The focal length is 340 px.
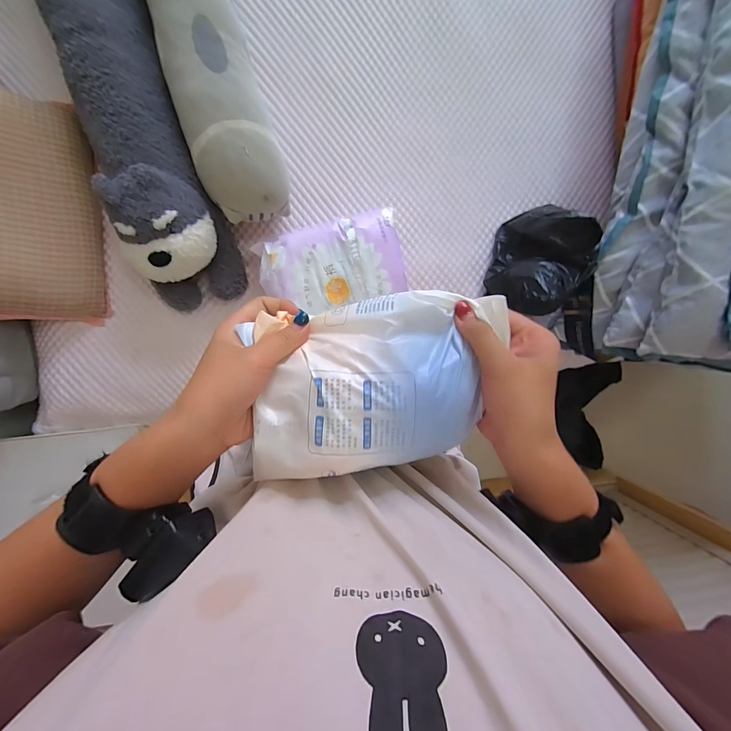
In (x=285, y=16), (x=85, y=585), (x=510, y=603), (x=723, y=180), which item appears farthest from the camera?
(x=285, y=16)

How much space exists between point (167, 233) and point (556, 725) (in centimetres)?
78.6

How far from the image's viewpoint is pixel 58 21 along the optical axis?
0.597m

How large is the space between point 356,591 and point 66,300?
34.51 inches

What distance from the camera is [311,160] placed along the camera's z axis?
81.5 cm

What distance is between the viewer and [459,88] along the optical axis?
0.831 metres

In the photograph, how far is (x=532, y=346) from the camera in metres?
0.248

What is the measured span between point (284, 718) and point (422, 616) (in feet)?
0.238

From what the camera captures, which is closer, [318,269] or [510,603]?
[510,603]

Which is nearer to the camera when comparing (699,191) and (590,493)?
(590,493)

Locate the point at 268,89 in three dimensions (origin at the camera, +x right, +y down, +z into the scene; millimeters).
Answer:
(-222, -633, 780)

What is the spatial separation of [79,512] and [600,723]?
0.941 ft

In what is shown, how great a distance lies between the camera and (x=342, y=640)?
6.23 inches

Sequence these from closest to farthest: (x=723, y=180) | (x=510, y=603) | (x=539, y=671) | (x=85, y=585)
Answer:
(x=539, y=671)
(x=510, y=603)
(x=85, y=585)
(x=723, y=180)

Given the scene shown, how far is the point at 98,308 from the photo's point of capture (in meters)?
0.778

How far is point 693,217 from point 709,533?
0.955 meters

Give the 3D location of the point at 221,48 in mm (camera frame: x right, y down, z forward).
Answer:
(-264, -579, 622)

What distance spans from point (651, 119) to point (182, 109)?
0.887 m

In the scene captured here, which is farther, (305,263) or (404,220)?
(404,220)

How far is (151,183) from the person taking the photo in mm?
614

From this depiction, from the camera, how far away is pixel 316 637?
15.9 centimetres

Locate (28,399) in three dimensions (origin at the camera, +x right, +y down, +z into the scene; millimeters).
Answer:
(-782, 79, 790)

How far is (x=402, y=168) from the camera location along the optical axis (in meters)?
0.841
